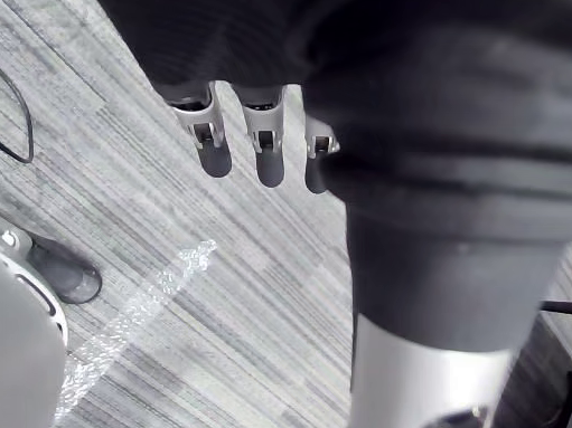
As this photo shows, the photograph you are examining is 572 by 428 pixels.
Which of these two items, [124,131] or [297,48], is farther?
[124,131]

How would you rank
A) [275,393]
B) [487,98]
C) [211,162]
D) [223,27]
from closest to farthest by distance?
[487,98]
[223,27]
[211,162]
[275,393]

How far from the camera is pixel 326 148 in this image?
0.494 ft

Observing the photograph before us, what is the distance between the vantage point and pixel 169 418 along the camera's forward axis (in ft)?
1.914

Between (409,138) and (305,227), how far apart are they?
2.150ft

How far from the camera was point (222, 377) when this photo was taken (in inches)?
24.49

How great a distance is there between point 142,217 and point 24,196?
0.156m

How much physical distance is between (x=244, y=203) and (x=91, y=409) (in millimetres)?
405

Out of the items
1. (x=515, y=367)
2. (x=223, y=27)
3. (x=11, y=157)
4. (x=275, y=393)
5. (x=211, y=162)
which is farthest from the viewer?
(x=515, y=367)

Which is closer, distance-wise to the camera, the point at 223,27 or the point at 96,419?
the point at 223,27

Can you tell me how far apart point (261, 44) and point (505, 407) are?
128.8 centimetres

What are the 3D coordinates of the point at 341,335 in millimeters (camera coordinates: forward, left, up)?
(740, -125, -273)

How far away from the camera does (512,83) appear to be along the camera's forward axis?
4.1cm

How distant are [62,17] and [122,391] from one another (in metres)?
0.588

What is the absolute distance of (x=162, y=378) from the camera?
580mm

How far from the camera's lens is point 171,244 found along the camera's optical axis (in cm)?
59.1

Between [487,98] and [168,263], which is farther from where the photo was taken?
[168,263]

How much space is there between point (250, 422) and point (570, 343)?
1223mm

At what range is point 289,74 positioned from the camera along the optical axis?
0.075m

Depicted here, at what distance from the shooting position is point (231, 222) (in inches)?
24.95

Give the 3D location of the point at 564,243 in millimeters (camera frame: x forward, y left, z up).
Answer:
(48, -42, -4)

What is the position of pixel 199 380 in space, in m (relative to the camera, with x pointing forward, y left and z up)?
(0.605, 0.152, -0.296)

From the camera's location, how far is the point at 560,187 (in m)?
0.047
